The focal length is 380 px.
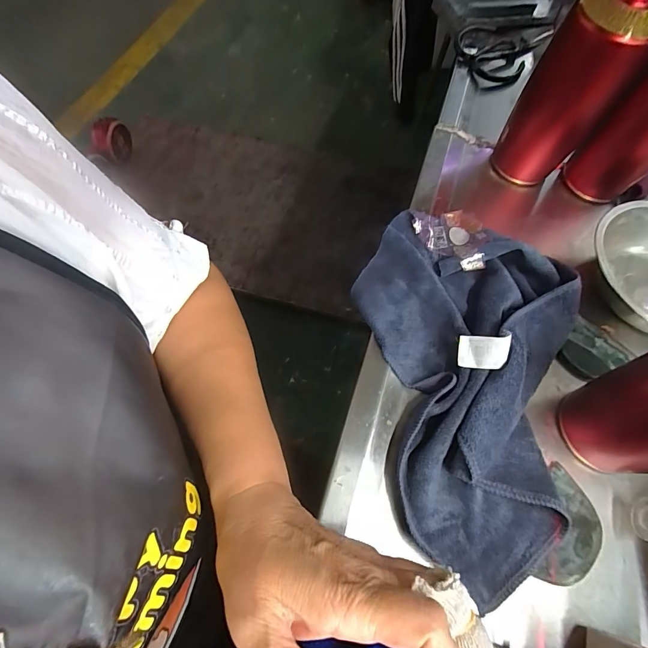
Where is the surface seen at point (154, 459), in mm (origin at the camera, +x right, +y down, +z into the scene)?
(-88, 70, 197)

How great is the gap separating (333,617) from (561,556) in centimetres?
21.6

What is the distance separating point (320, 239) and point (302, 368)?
0.402m

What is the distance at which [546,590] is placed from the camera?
29.0 cm

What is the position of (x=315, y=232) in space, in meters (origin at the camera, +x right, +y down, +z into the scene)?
(-0.025, -0.283, 1.171)

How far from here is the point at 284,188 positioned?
4.036 feet

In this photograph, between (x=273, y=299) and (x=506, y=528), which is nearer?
(x=506, y=528)

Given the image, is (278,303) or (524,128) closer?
(524,128)

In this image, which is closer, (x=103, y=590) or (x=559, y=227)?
(x=103, y=590)

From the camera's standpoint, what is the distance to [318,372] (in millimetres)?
1054

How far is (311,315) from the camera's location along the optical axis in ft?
3.510

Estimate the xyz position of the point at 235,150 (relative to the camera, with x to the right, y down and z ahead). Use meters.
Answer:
(-0.298, -0.586, 1.277)

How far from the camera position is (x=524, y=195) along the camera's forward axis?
1.528ft

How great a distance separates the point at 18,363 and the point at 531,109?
1.654 feet

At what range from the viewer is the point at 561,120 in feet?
1.309

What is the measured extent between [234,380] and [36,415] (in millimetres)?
128

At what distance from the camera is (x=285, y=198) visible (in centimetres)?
121.7

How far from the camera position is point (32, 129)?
0.171 metres

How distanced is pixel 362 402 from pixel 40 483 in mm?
233

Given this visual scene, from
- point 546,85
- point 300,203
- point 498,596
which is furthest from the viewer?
point 300,203

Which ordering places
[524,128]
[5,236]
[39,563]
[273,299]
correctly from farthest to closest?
[273,299]
[524,128]
[5,236]
[39,563]

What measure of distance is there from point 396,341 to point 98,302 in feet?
0.801

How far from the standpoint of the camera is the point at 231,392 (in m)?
0.265
